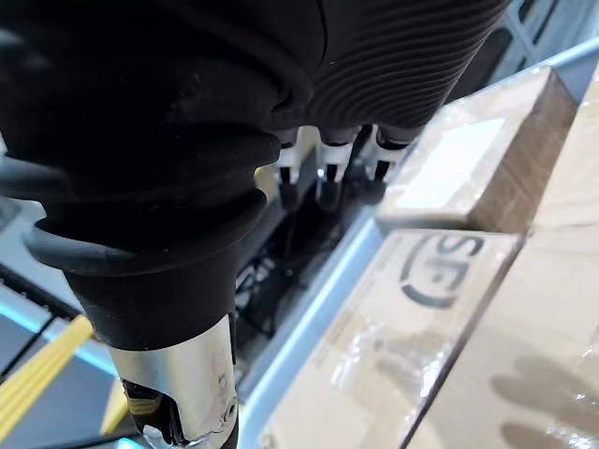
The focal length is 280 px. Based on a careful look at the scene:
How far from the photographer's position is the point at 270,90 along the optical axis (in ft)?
0.189

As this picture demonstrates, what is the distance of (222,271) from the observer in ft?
0.214

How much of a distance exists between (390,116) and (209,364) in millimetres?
88

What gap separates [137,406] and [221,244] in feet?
0.168

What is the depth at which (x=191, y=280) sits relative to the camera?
0.060m

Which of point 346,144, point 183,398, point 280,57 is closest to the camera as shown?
point 280,57

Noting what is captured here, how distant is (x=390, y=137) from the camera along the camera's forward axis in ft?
0.352

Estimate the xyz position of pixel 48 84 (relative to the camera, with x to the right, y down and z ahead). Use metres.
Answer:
(-0.035, -0.022, 0.039)

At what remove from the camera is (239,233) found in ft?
0.202

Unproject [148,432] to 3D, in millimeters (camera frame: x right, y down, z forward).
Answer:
(-39, 52, 76)

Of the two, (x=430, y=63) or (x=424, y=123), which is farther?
(x=424, y=123)

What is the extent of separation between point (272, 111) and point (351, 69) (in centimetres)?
2.1

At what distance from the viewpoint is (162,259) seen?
0.051 m

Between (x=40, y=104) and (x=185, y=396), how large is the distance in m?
0.071

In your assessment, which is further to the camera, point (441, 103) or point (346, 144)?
point (346, 144)

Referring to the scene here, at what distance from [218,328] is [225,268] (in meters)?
0.017

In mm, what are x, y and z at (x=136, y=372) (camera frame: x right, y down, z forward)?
(-37, 32, 68)

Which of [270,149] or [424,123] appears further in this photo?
[424,123]

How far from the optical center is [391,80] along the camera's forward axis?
0.071 meters

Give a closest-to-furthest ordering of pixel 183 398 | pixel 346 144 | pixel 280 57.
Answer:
1. pixel 280 57
2. pixel 183 398
3. pixel 346 144

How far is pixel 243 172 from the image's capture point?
60mm

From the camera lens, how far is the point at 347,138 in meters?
0.115
